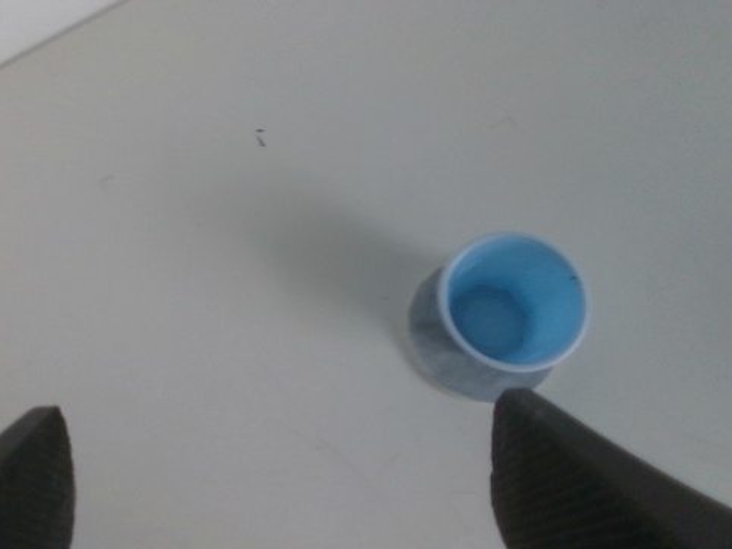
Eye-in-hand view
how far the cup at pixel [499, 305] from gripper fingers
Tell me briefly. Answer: Measured from the fingertips, the cup at pixel [499, 305] is 13.2 inches away.
